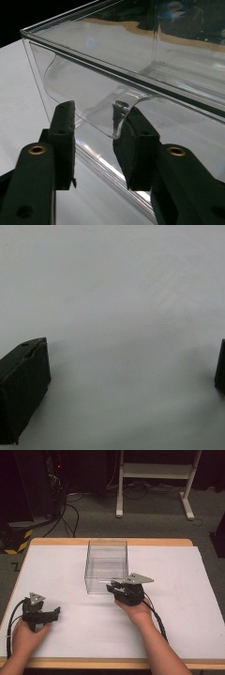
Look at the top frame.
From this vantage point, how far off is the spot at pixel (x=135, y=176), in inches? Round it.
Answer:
About 3 inches.
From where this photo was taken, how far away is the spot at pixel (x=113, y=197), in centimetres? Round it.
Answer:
Somewhere near 17 centimetres.
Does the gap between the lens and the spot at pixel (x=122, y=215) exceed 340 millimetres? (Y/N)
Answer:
N
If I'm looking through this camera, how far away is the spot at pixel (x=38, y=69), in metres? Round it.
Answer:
It's about 0.15 metres away.
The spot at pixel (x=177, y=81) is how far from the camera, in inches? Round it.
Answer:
Around 11 inches.
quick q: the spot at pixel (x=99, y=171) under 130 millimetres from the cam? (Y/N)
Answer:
N
